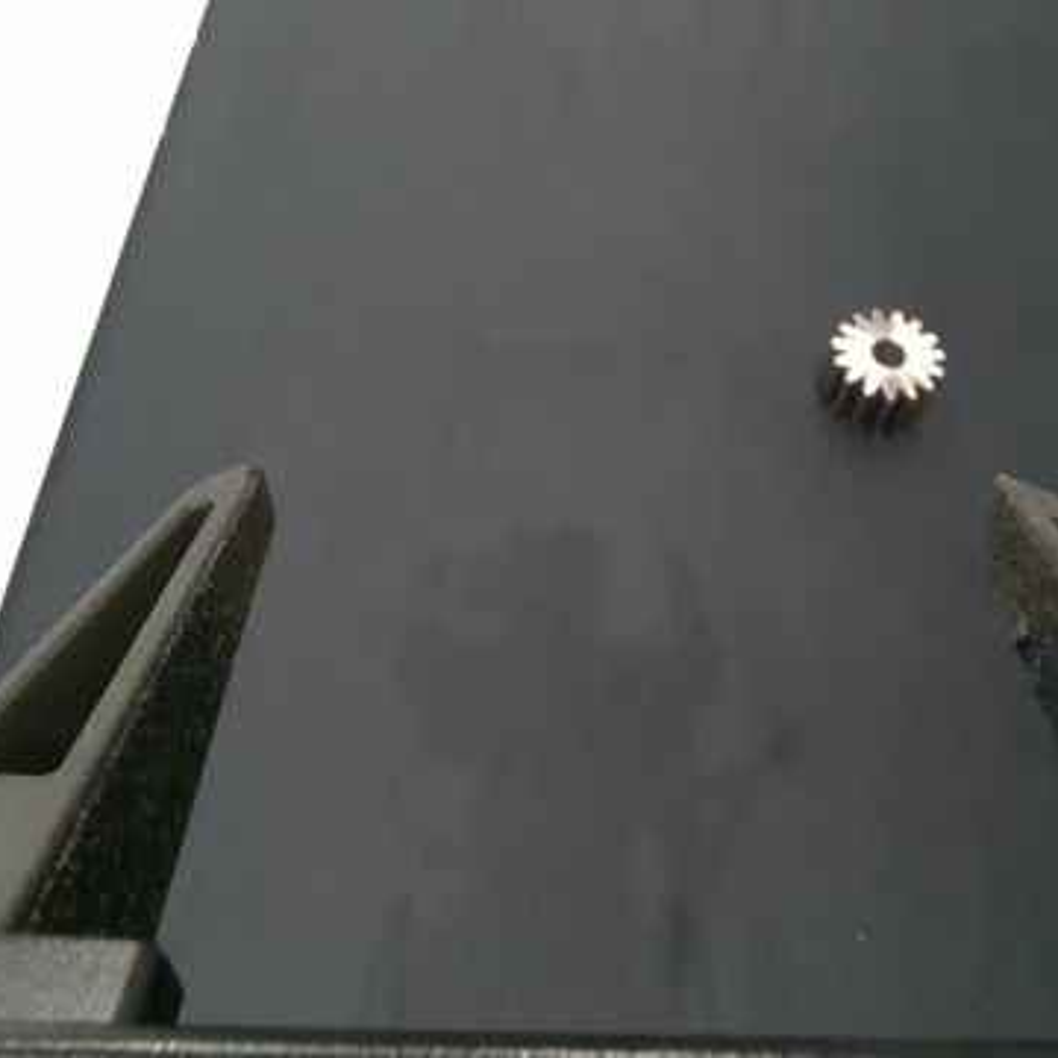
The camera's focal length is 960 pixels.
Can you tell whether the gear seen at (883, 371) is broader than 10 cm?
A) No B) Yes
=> A
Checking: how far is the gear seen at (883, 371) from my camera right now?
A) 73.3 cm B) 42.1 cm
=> B
